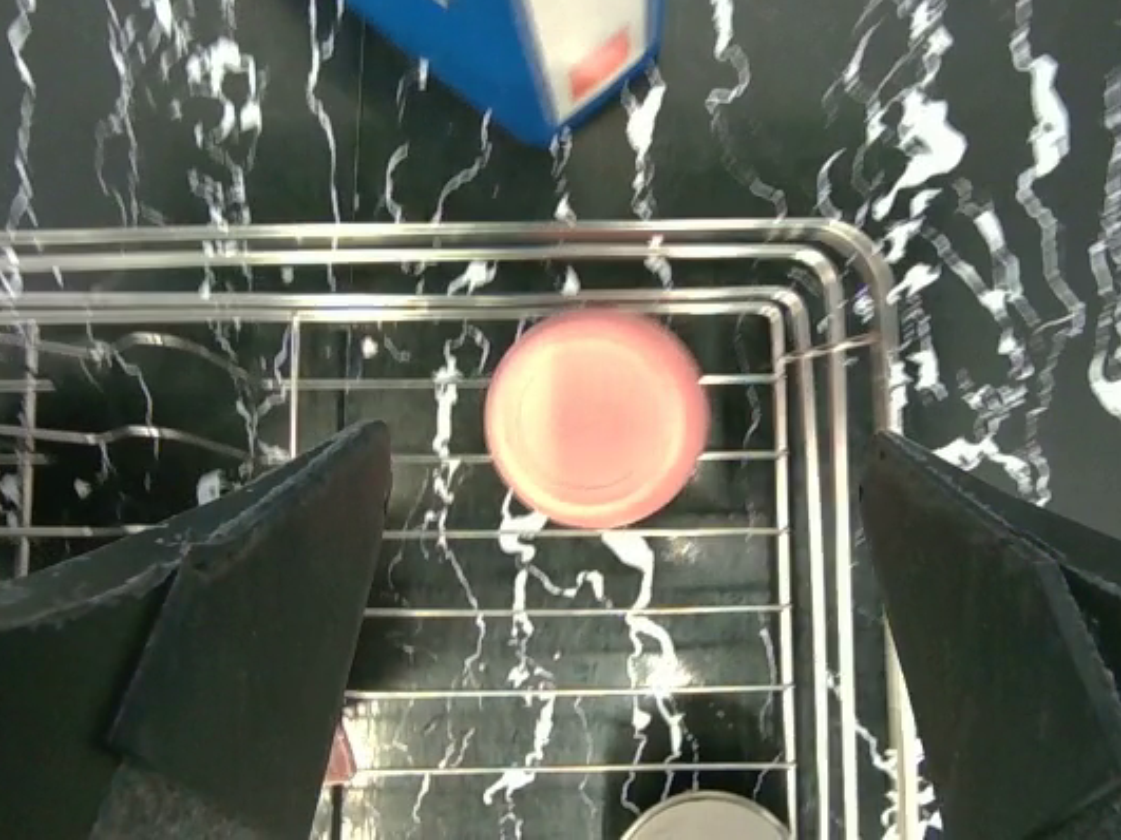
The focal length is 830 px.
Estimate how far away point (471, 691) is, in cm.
34.0
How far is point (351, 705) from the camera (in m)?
0.340
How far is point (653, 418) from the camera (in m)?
0.216
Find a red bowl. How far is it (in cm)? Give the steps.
Position in the image: (598, 402)
Edge pixels: (486, 418), (708, 418)
Apparent span = 708 − 486 = 222 px
Physical span ≈ 6.0 cm
Depth = focal length × physical span ÷ apparent span = 830 × 6.0 ÷ 222 = 22.4 cm
